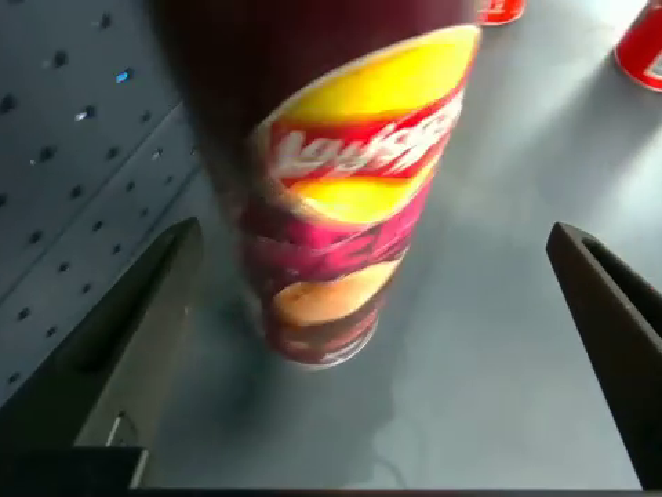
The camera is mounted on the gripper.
Is the spot at pixel 214,98 set back farther from the camera than the spot at pixel 515,253?
[1] No [2] Yes
[1]
depth check: the standing purple can @ 345,207 vs the spot at pixel 603,446, which is farther
[1] the spot at pixel 603,446 [2] the standing purple can @ 345,207
[1]
Depth ordering question: the spot at pixel 501,98 in front of the spot at pixel 469,459 relative to the camera?
[1] Yes [2] No
[2]
In this image, is the spot at pixel 509,220 over 0.5 m away from the camera?
[1] Yes [2] No
[2]
For this image, determine the depth of the spot at pixel 657,211.
[1] 0.428 m [2] 0.276 m [3] 1.030 m [4] 0.664 m
[2]
How far apart are the spot at pixel 509,220 and the standing purple can @ 345,207 in real space, point to point?
[1] 0.106 m [2] 0.653 m [3] 0.194 m [4] 0.356 m
[3]
